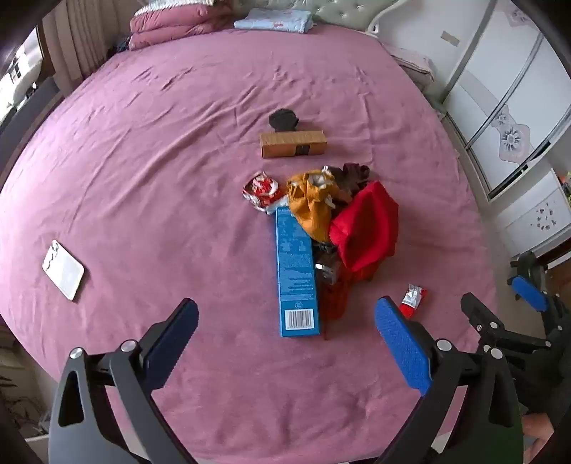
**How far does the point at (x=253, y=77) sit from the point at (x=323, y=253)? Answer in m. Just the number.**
0.584

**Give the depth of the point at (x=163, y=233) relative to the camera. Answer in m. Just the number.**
0.312

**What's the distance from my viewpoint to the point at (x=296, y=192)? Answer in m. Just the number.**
0.246

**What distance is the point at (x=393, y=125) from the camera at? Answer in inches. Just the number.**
19.4

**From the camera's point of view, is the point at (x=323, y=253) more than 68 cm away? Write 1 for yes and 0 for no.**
0

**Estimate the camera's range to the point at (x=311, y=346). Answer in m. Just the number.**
0.270

